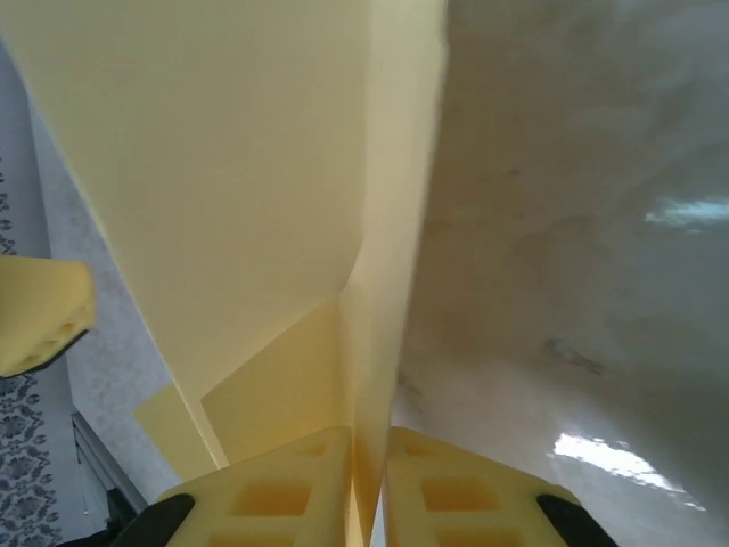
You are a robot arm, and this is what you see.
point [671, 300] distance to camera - 0.086 m
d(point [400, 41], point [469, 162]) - 0.041 m
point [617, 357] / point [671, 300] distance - 0.016 m
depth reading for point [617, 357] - 0.095 m
